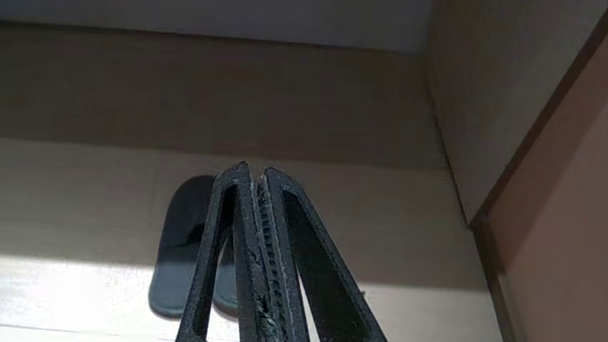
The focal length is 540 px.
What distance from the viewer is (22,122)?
1.00 metres

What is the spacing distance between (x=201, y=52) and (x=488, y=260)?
738mm

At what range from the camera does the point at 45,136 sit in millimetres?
985

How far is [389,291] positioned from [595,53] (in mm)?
422

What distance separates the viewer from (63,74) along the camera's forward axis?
111.4cm

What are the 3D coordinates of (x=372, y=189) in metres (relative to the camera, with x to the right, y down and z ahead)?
(0.121, 0.034, 1.018)

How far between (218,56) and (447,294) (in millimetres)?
704

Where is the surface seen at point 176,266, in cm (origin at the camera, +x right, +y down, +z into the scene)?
(-19.8, 14.8, 82.0)

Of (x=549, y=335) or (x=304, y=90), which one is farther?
(x=304, y=90)

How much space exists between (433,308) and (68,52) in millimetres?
919

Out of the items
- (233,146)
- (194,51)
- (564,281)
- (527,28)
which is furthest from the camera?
(194,51)

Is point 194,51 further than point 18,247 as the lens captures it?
Yes

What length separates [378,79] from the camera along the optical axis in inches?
48.99

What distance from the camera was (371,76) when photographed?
1246 millimetres

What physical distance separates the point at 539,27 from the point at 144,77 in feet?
2.42

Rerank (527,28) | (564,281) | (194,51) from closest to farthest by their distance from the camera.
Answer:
(564,281)
(527,28)
(194,51)

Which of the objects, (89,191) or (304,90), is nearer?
(89,191)

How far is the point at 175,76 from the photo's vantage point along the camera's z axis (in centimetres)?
115.6

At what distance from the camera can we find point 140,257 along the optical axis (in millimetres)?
841

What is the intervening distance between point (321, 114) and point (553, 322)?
57.4 cm

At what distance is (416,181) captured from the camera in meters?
1.05

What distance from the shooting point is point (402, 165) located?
107.0cm

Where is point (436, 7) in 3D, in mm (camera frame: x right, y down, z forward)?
(277, -348, 1236)
